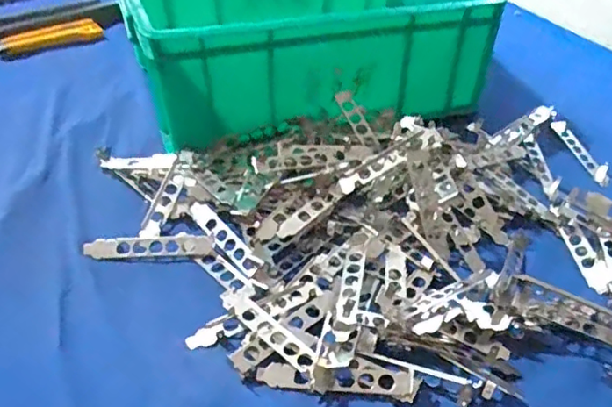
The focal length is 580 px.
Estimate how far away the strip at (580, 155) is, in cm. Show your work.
Edge pixels: (555, 117), (608, 182)
Physical span ≈ 10.1 cm
Span in pixels = √((608 - 555)² + (182 - 117)²) = 84 px
Distance from the camera = focal length × physical span / span in pixels = 580 × 10.1 / 84 = 69.7 cm
